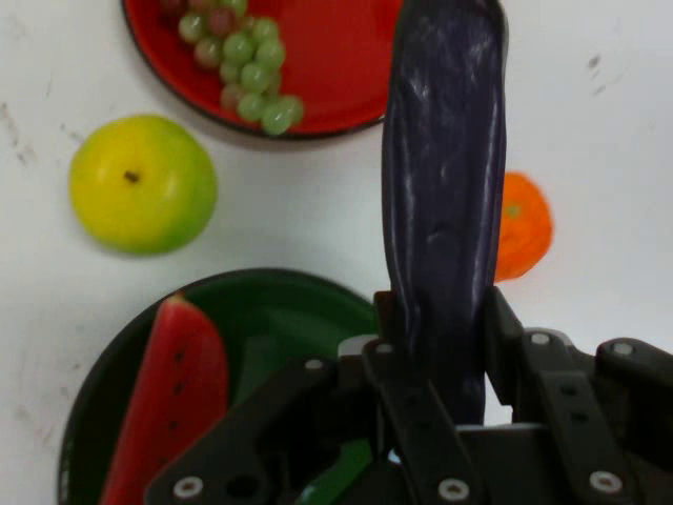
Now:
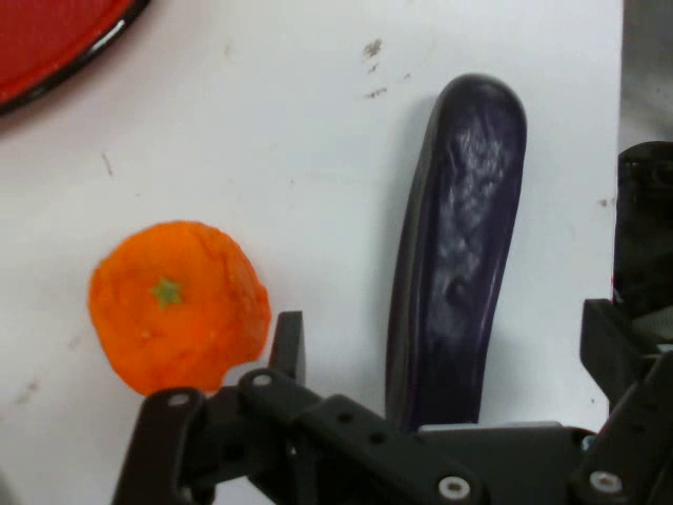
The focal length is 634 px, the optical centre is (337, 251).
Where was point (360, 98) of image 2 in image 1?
[589, 93]
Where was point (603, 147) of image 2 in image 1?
out of view
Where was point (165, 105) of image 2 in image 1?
hidden
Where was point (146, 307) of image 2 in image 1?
[504, 219]
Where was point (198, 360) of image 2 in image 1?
[532, 249]
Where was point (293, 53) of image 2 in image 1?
[542, 66]
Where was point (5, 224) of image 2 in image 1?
[371, 184]
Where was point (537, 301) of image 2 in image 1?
out of view
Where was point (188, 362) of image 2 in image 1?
[528, 250]
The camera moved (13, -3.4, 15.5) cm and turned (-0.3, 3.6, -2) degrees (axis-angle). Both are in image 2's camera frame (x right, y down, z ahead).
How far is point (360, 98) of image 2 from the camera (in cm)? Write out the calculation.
Match in image 1: (589, 93)
Lens distortion: small
With the camera's turn undone = (589, 93) rotated by (0.3, -3.6, 2) degrees = (549, 101)
Parallax in x = 549 - 360 = 189 px
Pixels from centre = 549 - 337 = 212 px
Depth = (focal length * move right - pixels from centre * move ahead) / parallax = (634 * 13 - 212 * 15.5) / 189 = (8242 - 3286) / 189 = 4956 / 189 = 26.2 cm
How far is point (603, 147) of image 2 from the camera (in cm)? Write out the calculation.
Match in image 1: out of view, so can't triangulate
Estimated depth: about 26.8 cm
